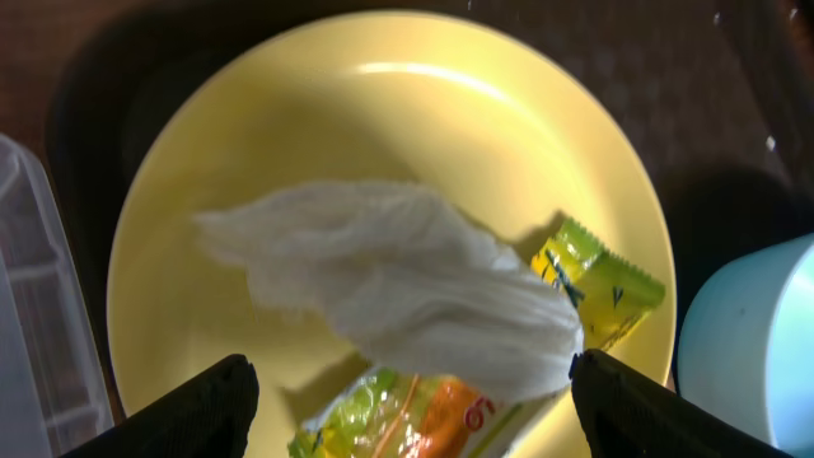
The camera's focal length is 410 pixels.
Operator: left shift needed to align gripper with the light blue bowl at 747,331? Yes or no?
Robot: No
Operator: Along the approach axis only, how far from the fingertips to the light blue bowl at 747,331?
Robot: The light blue bowl at 747,331 is 3.7 cm ahead.
